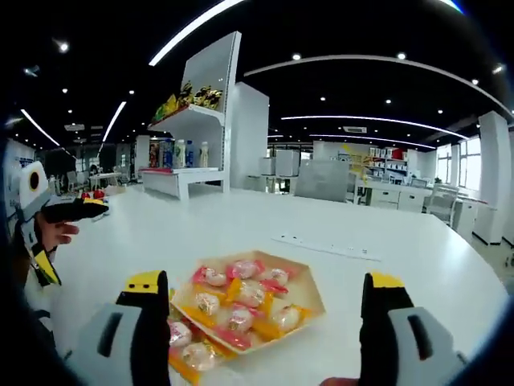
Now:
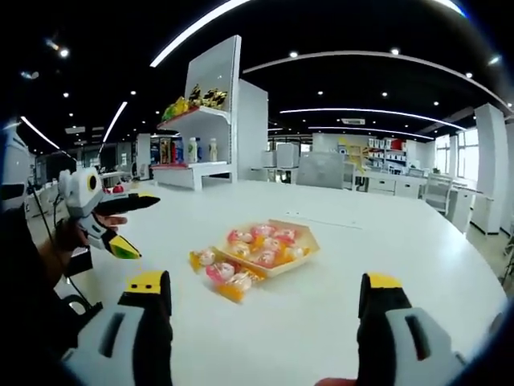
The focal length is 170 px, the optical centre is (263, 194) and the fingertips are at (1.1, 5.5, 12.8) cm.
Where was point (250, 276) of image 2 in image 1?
[212, 352]
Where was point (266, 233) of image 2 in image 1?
[247, 275]
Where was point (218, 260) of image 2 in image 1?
[172, 318]
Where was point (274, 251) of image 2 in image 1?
[255, 308]
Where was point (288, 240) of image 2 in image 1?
[278, 289]
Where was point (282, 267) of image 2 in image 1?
[265, 345]
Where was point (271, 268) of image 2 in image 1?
[247, 347]
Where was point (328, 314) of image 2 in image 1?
out of view
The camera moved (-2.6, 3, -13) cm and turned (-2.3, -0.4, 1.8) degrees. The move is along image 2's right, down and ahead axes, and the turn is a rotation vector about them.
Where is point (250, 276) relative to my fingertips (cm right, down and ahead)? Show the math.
Same point in image 1: (212, 352)
Lens distortion: too large to triangulate
Depth ≈ 24.6 cm
Right of the camera ≈ -2.2 cm
Down from the camera ≈ 13.1 cm
From the fingertips = (right, down, depth) − fingertips = (-2.2, 13.1, 24.6) − (1.1, 5.5, 12.8) = (-3.3, 7.6, 11.8) cm
Between the fingers? no
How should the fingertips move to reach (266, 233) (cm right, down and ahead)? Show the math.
Same point in image 1: (247, 275)
Lens distortion: too large to triangulate
Depth ≈ 39.0 cm
Right of the camera ≈ 0.5 cm
Down from the camera ≈ 9.3 cm
From the fingertips = (right, down, depth) − fingertips = (0.5, 9.3, 39.0) − (1.1, 5.5, 12.8) = (-0.6, 3.8, 26.2) cm
Between the fingers? no
